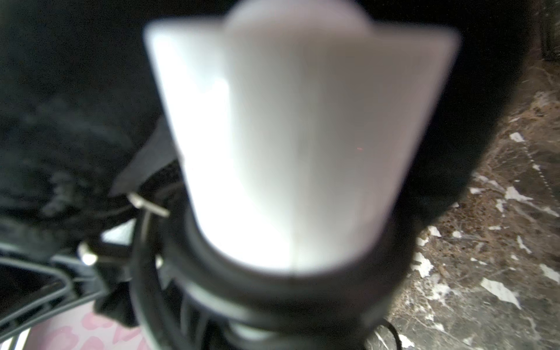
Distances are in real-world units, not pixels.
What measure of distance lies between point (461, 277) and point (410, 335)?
87 millimetres

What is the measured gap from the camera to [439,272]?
22.5 cm

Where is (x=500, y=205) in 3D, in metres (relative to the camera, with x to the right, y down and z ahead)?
(0.230, 0.029, 0.202)

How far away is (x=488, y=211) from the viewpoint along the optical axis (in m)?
0.208

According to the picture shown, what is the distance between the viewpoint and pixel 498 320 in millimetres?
186

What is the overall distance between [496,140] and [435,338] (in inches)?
8.48

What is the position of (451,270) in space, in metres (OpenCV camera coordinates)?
(0.194, 0.099, 0.218)

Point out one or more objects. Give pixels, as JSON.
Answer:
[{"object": "black pouch", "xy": [61, 91]}, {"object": "white hair dryer", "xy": [302, 136]}]

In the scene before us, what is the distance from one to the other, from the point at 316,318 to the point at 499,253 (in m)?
0.267

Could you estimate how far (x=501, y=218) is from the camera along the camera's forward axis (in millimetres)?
199

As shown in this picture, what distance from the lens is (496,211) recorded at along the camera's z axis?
0.666ft

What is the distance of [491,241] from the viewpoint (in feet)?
0.659

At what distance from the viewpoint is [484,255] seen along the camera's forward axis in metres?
0.202

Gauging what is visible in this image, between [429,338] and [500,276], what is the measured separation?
9.6 cm

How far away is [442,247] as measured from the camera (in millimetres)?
228
